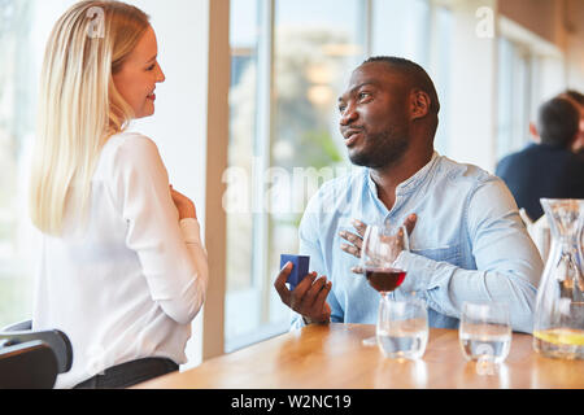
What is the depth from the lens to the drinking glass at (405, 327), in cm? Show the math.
Edge pixels: (402, 295), (402, 358)
Physical size across the view: about 11.7 cm
Size in pixels = 358 - 295 = 63 px
Focal length: about 730 px
Distance = focal length * physical size / size in pixels = 730 * 11.7 / 63 = 135.6 cm
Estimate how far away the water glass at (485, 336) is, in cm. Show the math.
Edge pixels: (485, 302), (485, 361)
Physical size across the view: about 10.8 cm
Size in pixels = 361 - 302 = 59 px
Distance = focal length * physical size / size in pixels = 730 * 10.8 / 59 = 133.6 cm
